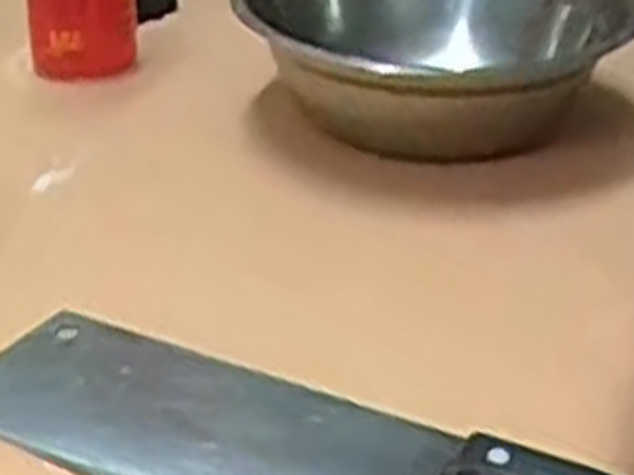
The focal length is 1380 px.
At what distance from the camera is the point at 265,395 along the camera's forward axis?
509mm

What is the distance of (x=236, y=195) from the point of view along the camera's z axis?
68.2 cm

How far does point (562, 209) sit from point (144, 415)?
24.2 cm

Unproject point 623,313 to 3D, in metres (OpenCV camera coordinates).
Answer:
(0.123, 0.030, 0.565)

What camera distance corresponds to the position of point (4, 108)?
0.716 meters

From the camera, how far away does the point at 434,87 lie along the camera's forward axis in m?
0.634

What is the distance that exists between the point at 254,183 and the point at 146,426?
0.205 m

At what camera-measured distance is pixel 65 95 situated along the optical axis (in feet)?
2.490

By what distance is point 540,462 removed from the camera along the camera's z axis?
0.463 m

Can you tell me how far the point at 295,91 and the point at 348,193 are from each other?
0.080m

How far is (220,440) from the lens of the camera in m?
0.483

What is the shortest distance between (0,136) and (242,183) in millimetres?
124

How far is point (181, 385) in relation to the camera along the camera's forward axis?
1.695ft

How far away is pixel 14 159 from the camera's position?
2.183 feet

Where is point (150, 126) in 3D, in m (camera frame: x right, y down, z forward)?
(-0.089, -0.059, 0.733)

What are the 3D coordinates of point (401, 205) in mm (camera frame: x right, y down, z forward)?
(39, -15, 649)
